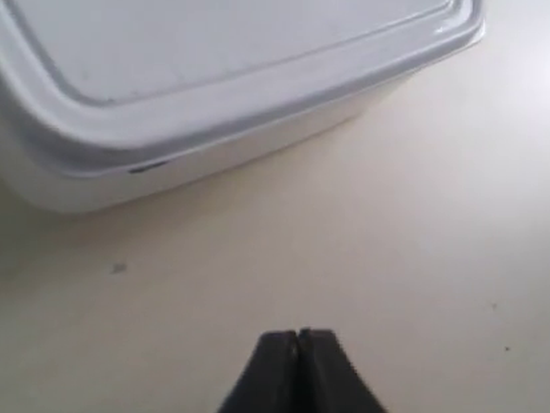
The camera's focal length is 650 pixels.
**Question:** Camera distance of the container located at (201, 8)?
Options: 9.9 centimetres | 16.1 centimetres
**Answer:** 16.1 centimetres

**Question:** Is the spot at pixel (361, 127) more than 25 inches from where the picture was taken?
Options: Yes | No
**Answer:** No

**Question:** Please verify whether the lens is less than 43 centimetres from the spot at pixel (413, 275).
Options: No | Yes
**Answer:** Yes

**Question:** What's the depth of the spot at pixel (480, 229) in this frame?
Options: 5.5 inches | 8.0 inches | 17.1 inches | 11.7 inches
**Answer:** 11.7 inches

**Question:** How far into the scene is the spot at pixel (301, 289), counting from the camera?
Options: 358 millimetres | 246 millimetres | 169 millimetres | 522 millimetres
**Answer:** 246 millimetres

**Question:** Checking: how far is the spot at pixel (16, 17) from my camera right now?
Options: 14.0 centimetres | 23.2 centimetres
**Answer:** 14.0 centimetres

